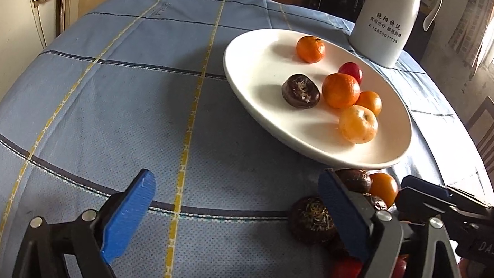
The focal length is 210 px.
Question: A graduated filter darkens the photo progressively toward its bottom edge. Which of the tall white jug or the red fruit seen at column 349, row 67 gets darkened more?
Answer: the red fruit

Question: Is the tall white jug less or more of a hazard to an arm working on the right side of the view than to one on the left?
Answer: more

Question: Considering only the dark purple fruit seen at column 299, row 91 and the tall white jug, is the tall white jug in the background or the foreground?
Answer: the background

Question: With the camera turning leftward, would whatever is at the centre of the current view leave the shot earlier or later than the tall white jug?
Answer: later

Question: Would turning the camera right swing it away from or toward the red fruit seen at column 349, row 67?
Answer: toward

Question: To centre the red fruit seen at column 349, row 67 in a zoomed-in view, which direction should the image itself be dragged, right or left?
Answer: left

